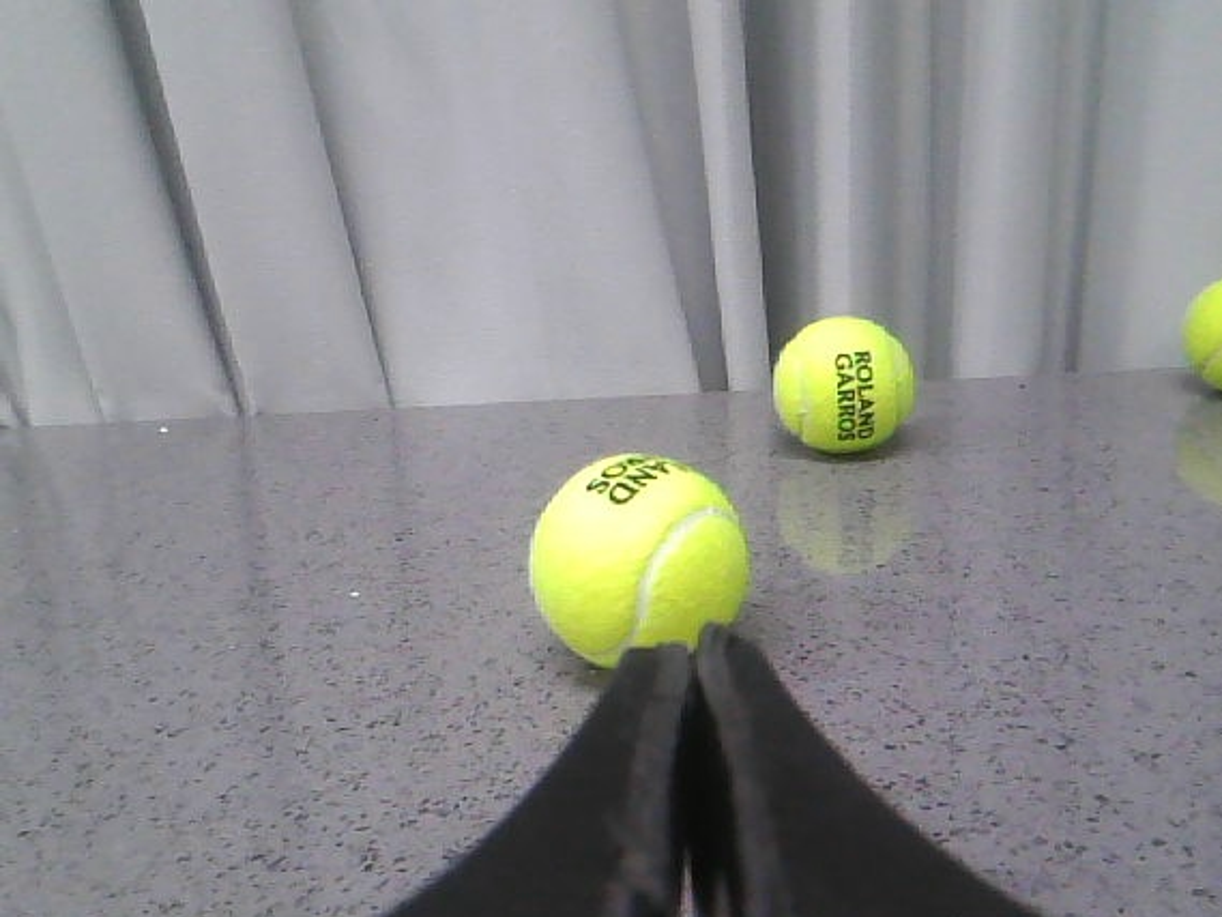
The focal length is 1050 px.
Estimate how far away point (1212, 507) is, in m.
0.429
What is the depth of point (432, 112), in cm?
60.8
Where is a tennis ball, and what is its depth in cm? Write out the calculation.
Location: (636, 546)
Edge pixels: (531, 579), (742, 529)
Apparent size = √((742 - 531)² + (579 - 529)²) = 217 px
Physical size ≈ 6.6 cm
Depth = focal length · physical size / apparent size = 1050 · 6.6 / 217 = 31.9 cm
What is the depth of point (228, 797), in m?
0.285
